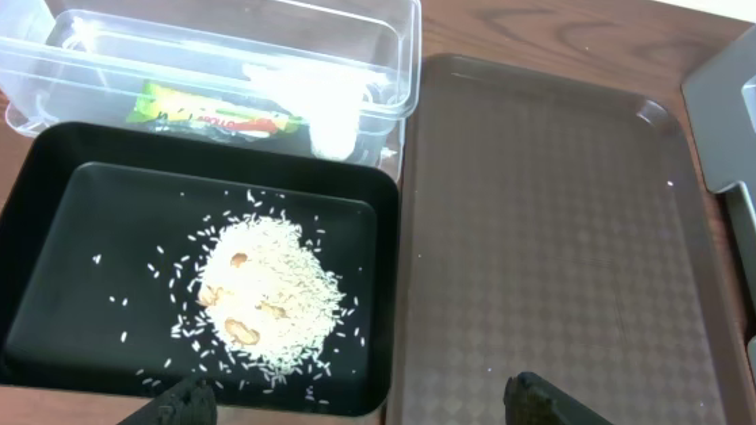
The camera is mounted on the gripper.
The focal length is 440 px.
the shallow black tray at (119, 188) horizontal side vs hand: Left
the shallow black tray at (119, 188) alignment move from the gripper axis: Left: 18.8 cm, down: 4.3 cm
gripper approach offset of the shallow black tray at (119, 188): 25.9 cm
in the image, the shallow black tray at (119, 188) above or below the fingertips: Above
